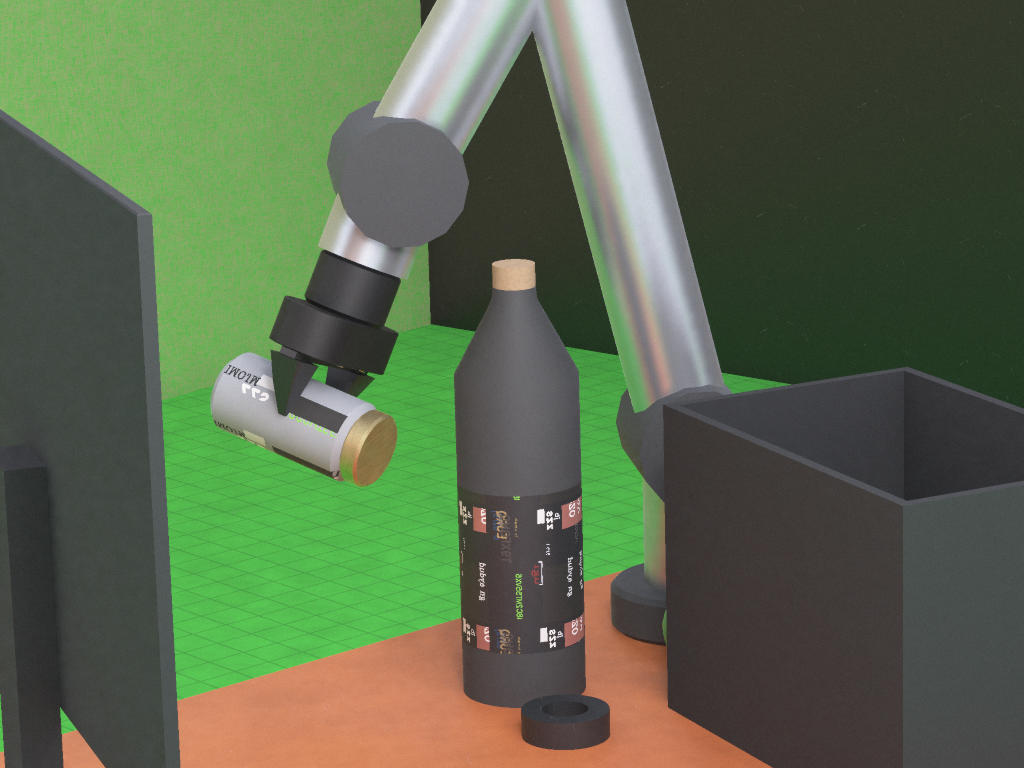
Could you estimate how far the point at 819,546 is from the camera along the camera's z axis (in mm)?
2239

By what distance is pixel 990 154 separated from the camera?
18.086 ft

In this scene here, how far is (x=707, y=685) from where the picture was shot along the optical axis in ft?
7.871

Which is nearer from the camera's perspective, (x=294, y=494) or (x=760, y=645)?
(x=760, y=645)

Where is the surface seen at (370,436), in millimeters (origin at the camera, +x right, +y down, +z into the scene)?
(-102, 38, 2513)

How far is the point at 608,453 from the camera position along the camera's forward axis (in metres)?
5.459

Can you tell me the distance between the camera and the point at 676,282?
254.3cm

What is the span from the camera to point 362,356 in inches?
99.93

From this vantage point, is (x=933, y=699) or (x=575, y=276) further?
(x=575, y=276)

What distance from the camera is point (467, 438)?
2.433 meters

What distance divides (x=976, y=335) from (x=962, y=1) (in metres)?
0.536

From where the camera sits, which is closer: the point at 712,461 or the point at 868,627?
the point at 868,627

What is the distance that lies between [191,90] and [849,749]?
3.730 m

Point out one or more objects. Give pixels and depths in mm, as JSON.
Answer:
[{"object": "jar", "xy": [310, 426], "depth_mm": 2521}]

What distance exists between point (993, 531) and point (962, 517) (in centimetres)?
2.6

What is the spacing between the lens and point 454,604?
185.80 inches

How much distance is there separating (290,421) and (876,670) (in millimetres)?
534

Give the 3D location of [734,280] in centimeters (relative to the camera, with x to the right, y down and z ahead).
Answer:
(37.6, -17.5, 589.5)
